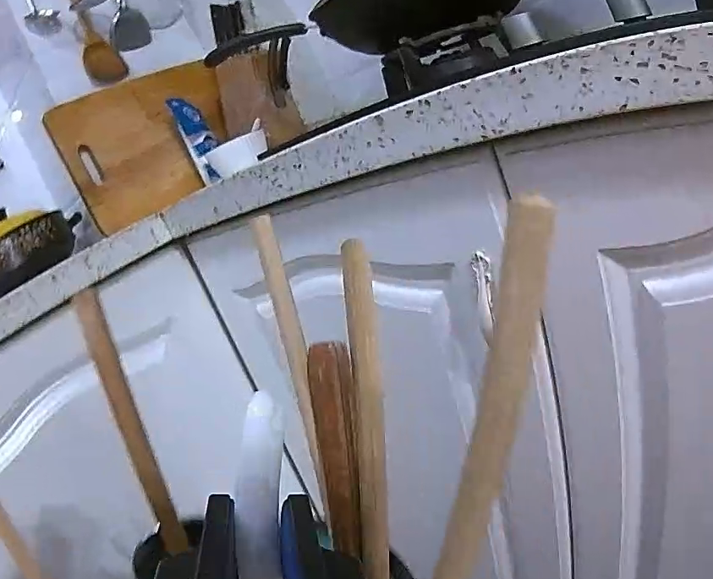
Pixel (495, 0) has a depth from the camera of 22.1in.
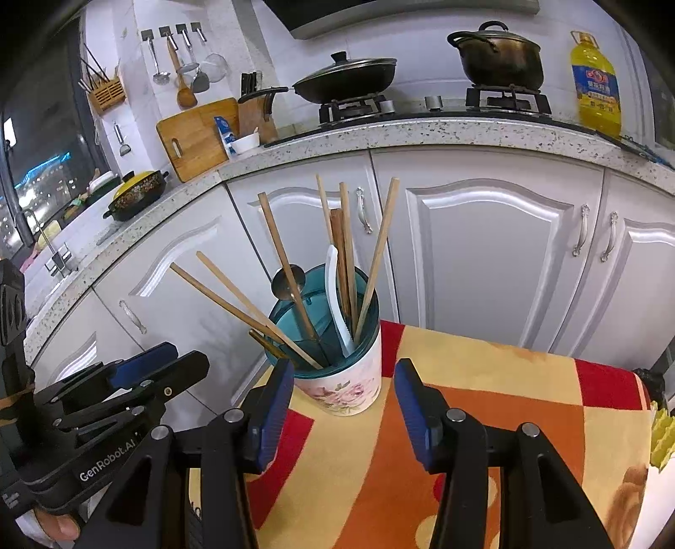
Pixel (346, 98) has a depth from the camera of 22.2in.
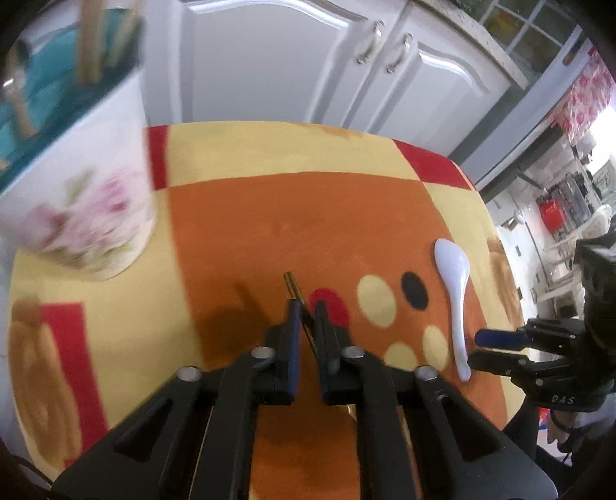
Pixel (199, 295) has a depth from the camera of 5.4in.
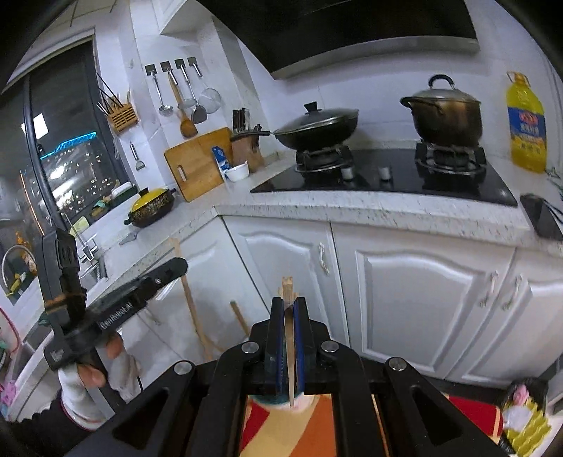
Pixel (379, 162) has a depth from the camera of 23.6in.
